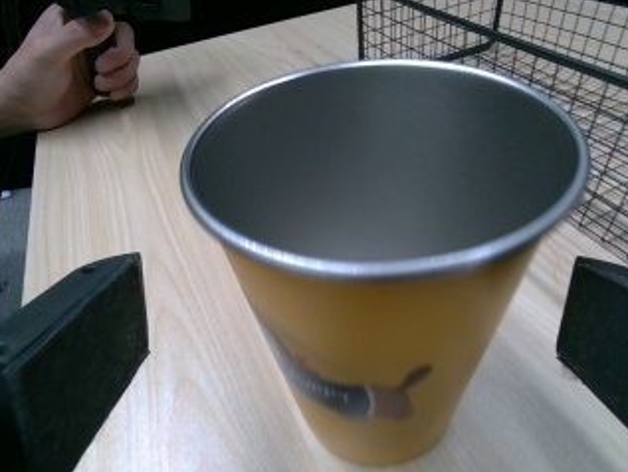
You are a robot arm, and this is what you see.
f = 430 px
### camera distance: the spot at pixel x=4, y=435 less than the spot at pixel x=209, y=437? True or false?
true

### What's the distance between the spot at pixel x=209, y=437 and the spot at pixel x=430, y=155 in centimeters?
The actual distance between the spot at pixel x=209, y=437 and the spot at pixel x=430, y=155 is close to 12.9 cm.

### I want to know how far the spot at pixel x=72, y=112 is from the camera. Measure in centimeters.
The camera depth at the spot at pixel x=72, y=112 is 37.4 cm.

